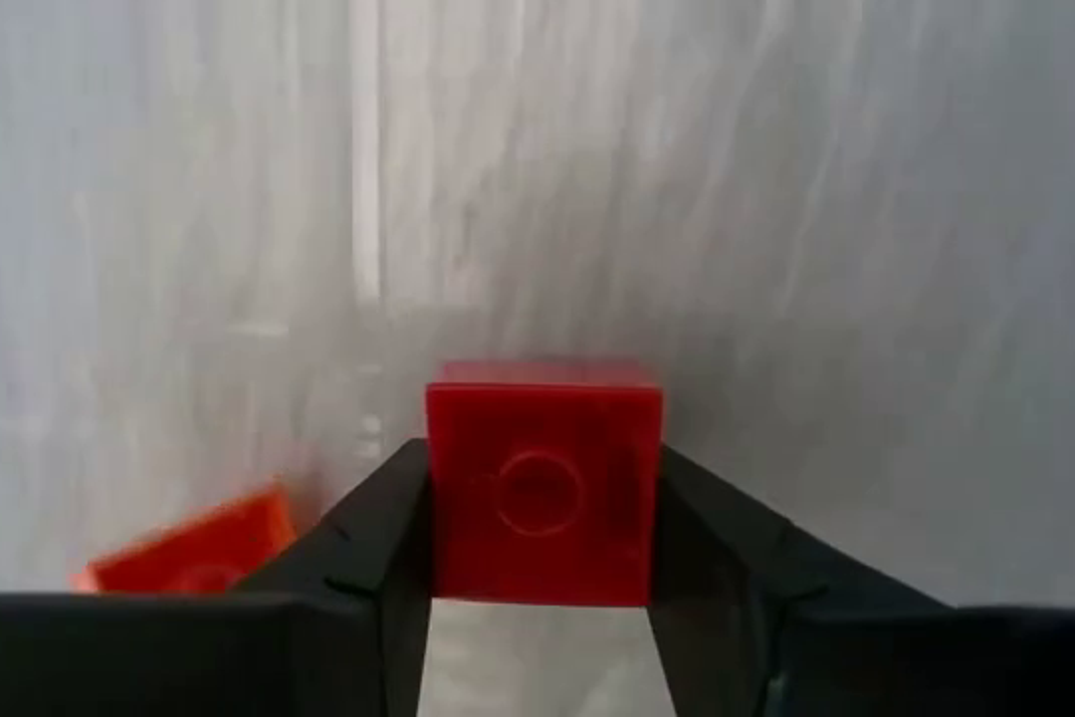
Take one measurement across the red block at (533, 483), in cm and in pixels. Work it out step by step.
Actual size ≈ 3.0 cm
Edges: (433, 482), (656, 485)
Size in the image = √((656 - 433)² + (485 - 482)²) = 223 px
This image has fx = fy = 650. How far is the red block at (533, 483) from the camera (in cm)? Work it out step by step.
Depth = focal length × actual size / size in the image = 650 × 3.0 / 223 = 8.7 cm
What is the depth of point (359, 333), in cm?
11.5
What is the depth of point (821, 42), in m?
0.097
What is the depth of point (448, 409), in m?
0.086
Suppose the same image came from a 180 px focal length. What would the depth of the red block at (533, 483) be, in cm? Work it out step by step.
Depth = focal length × actual size / size in the image = 180 × 3.0 / 223 = 2.4 cm
